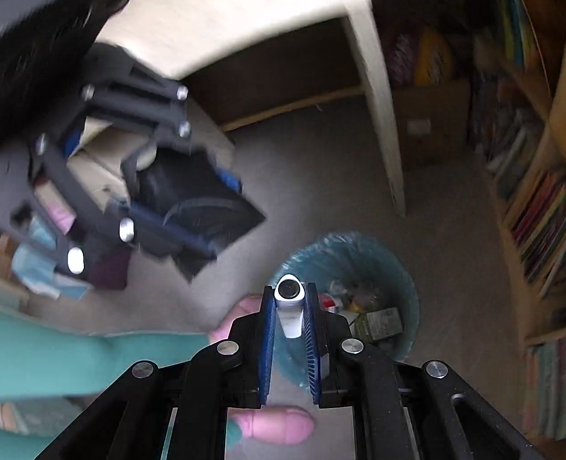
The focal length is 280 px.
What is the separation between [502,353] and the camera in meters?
0.418

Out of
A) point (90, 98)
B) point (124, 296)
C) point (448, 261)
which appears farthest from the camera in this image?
point (124, 296)

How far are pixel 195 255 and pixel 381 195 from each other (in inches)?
26.33

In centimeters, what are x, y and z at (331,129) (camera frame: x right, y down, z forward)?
(16.6, -34.7, 90.1)

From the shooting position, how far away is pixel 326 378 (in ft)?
0.236

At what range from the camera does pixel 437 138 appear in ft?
1.932

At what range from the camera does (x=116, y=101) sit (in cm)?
11.8

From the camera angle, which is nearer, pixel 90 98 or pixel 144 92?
pixel 90 98

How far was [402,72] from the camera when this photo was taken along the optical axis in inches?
18.45

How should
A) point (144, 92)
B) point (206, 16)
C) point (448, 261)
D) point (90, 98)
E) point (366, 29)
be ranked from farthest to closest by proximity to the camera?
1. point (448, 261)
2. point (366, 29)
3. point (206, 16)
4. point (144, 92)
5. point (90, 98)

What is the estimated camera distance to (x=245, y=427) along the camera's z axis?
534mm

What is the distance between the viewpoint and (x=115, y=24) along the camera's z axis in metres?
0.182

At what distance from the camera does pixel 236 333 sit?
0.093 m

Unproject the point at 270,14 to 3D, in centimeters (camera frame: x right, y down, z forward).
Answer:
(-1.3, -19.5, 19.6)

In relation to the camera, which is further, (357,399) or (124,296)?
(124,296)

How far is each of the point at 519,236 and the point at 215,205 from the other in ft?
2.061

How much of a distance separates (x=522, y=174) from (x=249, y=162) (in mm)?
862

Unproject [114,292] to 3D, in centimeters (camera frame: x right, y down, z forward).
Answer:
(-74.9, 27.6, 104.1)

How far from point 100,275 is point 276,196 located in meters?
0.759

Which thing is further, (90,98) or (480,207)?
(480,207)

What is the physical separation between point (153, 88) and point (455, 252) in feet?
2.180

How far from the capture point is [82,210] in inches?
3.76

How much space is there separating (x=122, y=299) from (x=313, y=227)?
0.843 m
